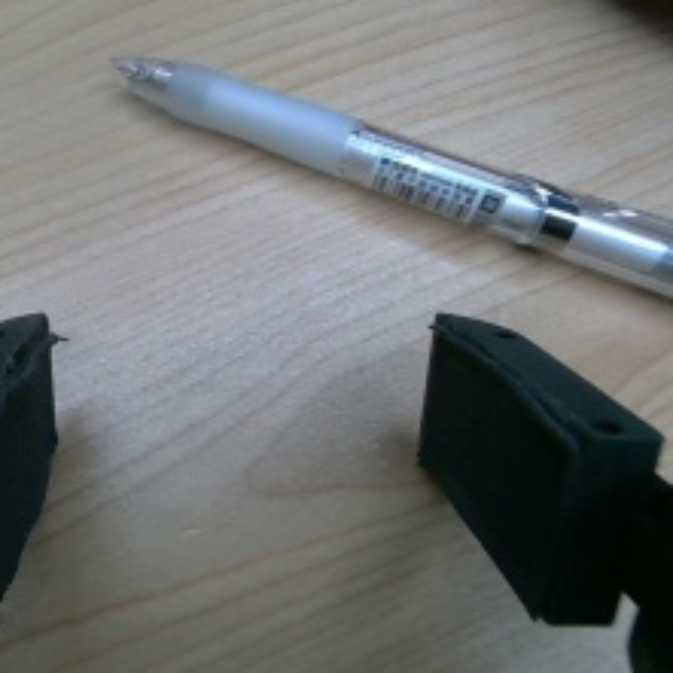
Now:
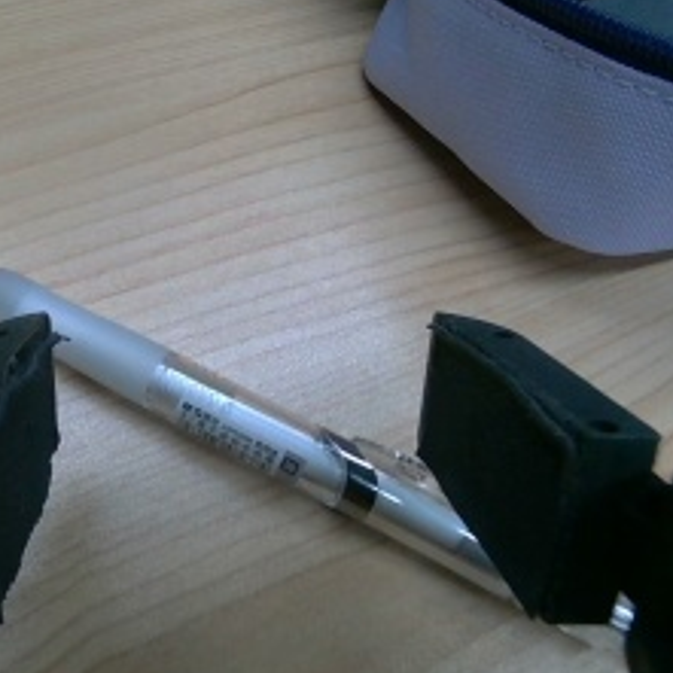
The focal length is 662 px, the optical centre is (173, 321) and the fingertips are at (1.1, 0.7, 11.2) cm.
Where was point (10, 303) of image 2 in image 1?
[199, 94]
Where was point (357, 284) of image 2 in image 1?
[511, 72]
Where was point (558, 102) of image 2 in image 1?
out of view
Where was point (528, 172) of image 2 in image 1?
out of view
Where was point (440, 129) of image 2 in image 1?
out of view
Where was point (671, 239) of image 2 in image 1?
out of view
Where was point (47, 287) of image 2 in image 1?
[233, 78]
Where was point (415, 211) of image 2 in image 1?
[556, 9]
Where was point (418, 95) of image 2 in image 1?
out of view
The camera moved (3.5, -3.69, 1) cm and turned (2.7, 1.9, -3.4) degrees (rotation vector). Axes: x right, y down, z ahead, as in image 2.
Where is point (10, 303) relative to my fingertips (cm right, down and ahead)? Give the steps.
Match in image 1: (199, 94)
Lens distortion: small
Corrected for the turn = (199, 94) rotated by (-2.7, -1.9, 3.4) degrees = (189, 130)
Shift in x = 189 - 10 = 179 px
Pixels from centre = 189 - 173 = 16 px
Depth = (focal length * move right - pixels from centre * move ahead) / shift = (662 * 3.5 - 16 * 1) / 179 = (2317 - 16) / 179 = 2301 / 179 = 12.9 cm
Right of the camera = (x - centre x) * depth / focal length = (10 - 173) * 12.9 / 662 = -3.2 cm
Down from the camera = (y - centre y) * depth / focal length = (303 - 321) * 12.9 / 662 = -0.4 cm
Offset = (right, down, depth) - fingertips = (-3.2, -0.4, 12.9) - (1.1, 0.7, 11.2) = (-4.3, -1.1, 1.7) cm
Would closing now pinch that exact spot? no
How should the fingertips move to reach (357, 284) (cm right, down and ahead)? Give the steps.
Match in image 1: (511, 72)
Lens distortion: small
Corrected for the turn = (511, 72) rotated by (-2.7, -1.9, 3.4) degrees = (492, 130)
Shift in y = 130 - 284 = -154 px
Pixels from centre = 130 - 321 = -191 px
Depth = (focal length * move down - pixels from centre * move ahead) / shift = (662 * (-3.69) - (-191) * 1) / (-154) = (-2442.78 - (-191)) / (-154) = -2251.78 / (-154) = 14.6 cm
Right of the camera = (x - centre x) * depth / focal length = (357 - 173) * 14.6 / 662 = 4.1 cm
Down from the camera = (y - centre y) * depth / focal length = (284 - 321) * 14.6 / 662 = -0.8 cm
Offset = (right, down, depth) - fingertips = (4.1, -0.8, 14.6) - (1.1, 0.7, 11.2) = (3.0, -1.5, 3.4) cm
Would closing now pinch that exact spot? no
